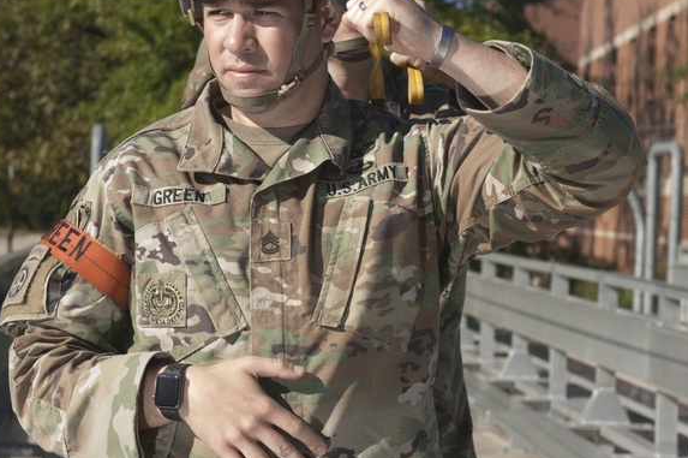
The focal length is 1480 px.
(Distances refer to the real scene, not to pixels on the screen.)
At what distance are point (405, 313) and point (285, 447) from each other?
371 mm

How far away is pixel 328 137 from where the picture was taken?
258cm

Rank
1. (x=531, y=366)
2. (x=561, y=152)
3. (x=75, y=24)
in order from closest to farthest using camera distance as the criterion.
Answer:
1. (x=561, y=152)
2. (x=531, y=366)
3. (x=75, y=24)

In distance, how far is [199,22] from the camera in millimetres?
2743

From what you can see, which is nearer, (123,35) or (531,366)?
(531,366)

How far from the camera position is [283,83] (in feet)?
8.44

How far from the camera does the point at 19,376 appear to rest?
8.04 ft

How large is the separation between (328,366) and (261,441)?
0.23 metres

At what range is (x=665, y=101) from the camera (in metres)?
32.9

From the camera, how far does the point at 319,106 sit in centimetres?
268

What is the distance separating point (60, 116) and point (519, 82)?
3364 cm

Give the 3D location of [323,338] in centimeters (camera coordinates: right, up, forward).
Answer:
(-3, -18, 244)

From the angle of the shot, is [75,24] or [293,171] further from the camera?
[75,24]

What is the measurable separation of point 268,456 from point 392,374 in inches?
11.8

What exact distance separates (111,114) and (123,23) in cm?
214

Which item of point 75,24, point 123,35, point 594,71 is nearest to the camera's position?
point 123,35

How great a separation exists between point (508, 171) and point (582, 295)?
26544 mm

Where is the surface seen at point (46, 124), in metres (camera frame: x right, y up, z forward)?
(-7.24, 2.54, 36.11)

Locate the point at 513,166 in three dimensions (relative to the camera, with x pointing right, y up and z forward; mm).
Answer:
(270, 100, 2364)

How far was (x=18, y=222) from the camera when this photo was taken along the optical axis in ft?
190

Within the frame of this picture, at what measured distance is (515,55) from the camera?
219cm

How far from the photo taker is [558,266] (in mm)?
9660

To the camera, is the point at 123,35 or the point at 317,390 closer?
the point at 317,390
